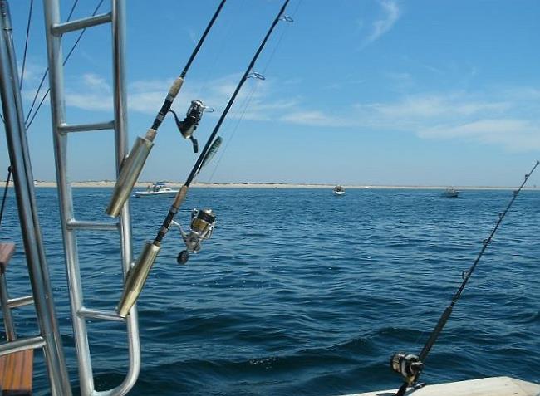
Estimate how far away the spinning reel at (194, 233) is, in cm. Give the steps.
Edges: (176, 258), (216, 221)
True size ≈ 26.7 cm
Apparent size = √((216 - 176)² + (258 - 221)²) = 54 px
Focal length ≈ 550 px
Distance from the camera = focal length × true size / apparent size = 550 × 26.7 / 54 = 271.9 cm
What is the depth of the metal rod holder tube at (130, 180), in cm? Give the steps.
Edges: (146, 137), (109, 216)
True size ≈ 37.1 cm
Apparent size = √((146 - 109)² + (216 - 137)²) = 87 px
Distance from the camera = focal length × true size / apparent size = 550 × 37.1 / 87 = 234.5 cm
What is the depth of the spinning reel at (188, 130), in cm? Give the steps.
Edges: (175, 112), (194, 152)
True size ≈ 21.2 cm
Apparent size = √((194 - 175)² + (152 - 112)²) = 44 px
Distance from the camera = focal length × true size / apparent size = 550 × 21.2 / 44 = 265.0 cm
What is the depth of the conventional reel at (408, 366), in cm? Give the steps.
Edges: (390, 365), (422, 365)
True size ≈ 23.2 cm
Apparent size = 422 - 390 = 32 px
Distance from the camera = focal length × true size / apparent size = 550 × 23.2 / 32 = 398.8 cm
